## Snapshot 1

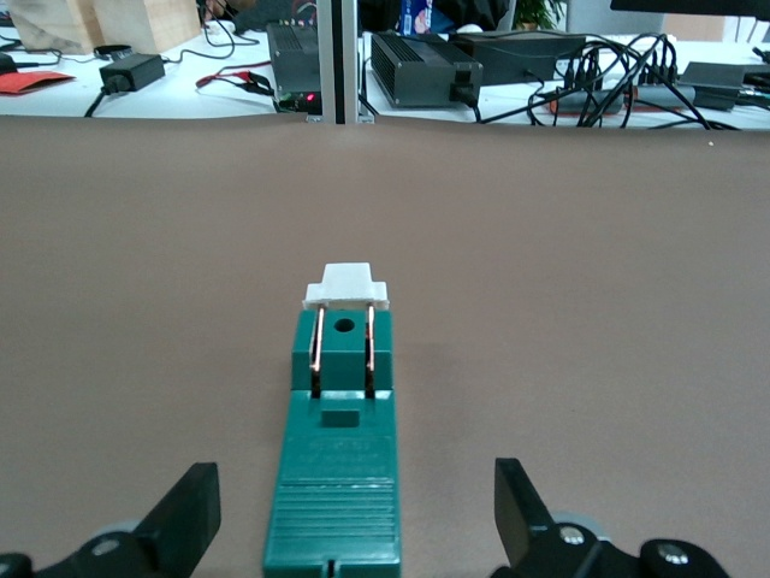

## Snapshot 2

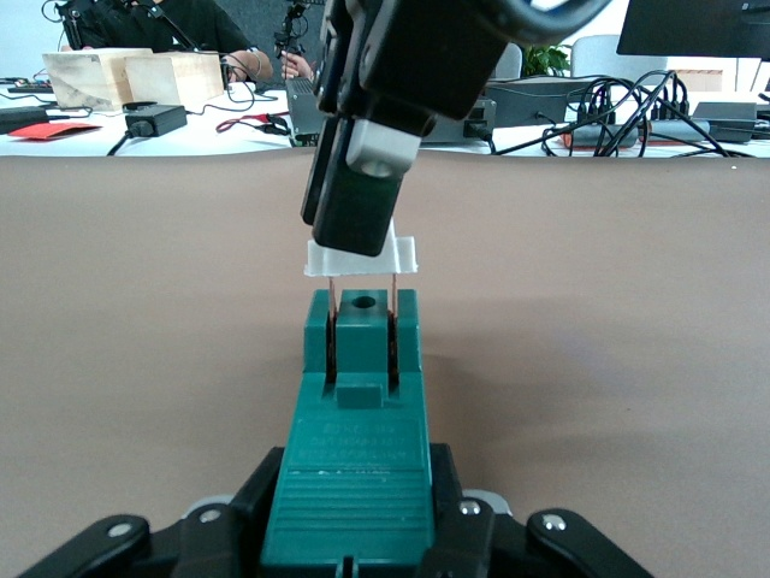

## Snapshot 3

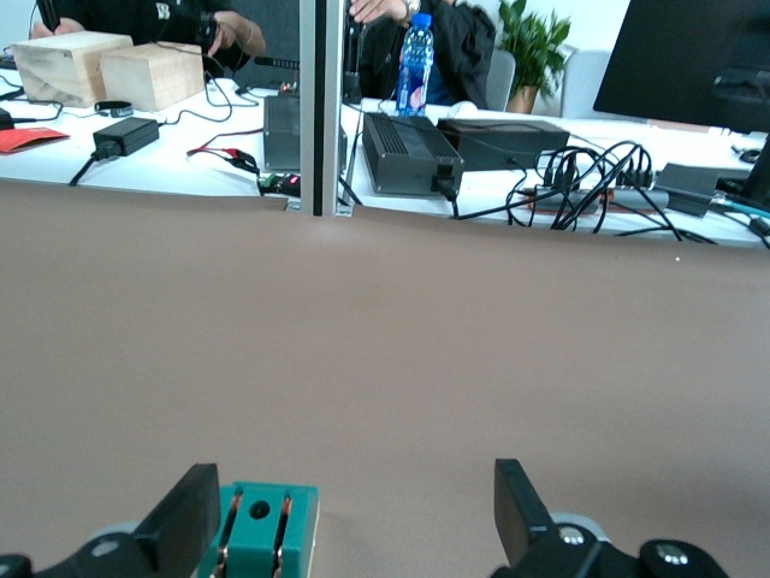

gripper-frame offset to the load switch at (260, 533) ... 4.2 centimetres left / 3.7 centimetres down / 2.2 centimetres forward
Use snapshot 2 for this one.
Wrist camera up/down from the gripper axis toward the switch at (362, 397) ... up
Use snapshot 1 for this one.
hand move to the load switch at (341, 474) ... 0.6 centimetres left / 0.1 centimetres down / 0.2 centimetres back
